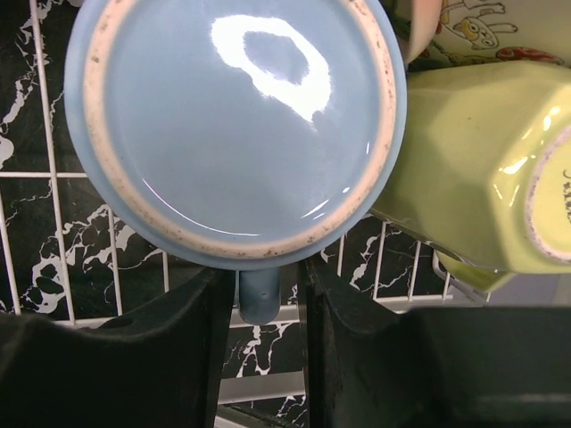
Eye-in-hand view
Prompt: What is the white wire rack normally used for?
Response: Holding and drying dishes

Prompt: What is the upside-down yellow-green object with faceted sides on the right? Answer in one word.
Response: Cup

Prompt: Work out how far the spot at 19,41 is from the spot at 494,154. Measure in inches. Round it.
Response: Just about 9 in.

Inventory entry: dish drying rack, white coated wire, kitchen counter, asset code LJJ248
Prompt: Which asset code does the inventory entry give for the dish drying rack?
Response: The asset code given for the dish drying rack is LJJ248.

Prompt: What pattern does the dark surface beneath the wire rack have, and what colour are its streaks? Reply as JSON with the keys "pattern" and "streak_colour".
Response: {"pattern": "marbled", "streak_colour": "white"}

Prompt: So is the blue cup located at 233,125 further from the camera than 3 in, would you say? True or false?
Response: True

